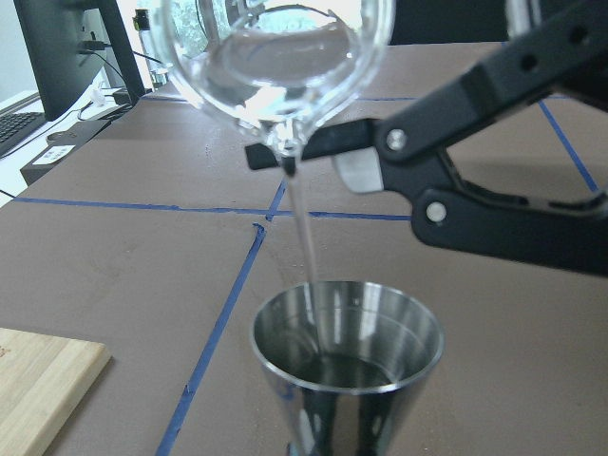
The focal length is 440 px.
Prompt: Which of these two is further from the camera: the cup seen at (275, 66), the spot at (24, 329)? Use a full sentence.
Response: As for the cup seen at (275, 66) and the spot at (24, 329), the farther away is the spot at (24, 329).

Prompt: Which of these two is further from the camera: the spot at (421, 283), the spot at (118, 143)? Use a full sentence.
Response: As for the spot at (421, 283) and the spot at (118, 143), the farther away is the spot at (118, 143).

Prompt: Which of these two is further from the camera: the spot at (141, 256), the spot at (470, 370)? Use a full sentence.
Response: As for the spot at (141, 256) and the spot at (470, 370), the farther away is the spot at (141, 256).

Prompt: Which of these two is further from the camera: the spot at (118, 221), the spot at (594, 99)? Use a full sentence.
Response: As for the spot at (118, 221) and the spot at (594, 99), the farther away is the spot at (118, 221).

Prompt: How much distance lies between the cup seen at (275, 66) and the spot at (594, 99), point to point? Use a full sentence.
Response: The estimated distance from the spot at (594, 99) to the cup seen at (275, 66) is 102 mm.

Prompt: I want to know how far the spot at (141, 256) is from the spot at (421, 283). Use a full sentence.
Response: The spot at (141, 256) and the spot at (421, 283) sit about 317 mm from each other.

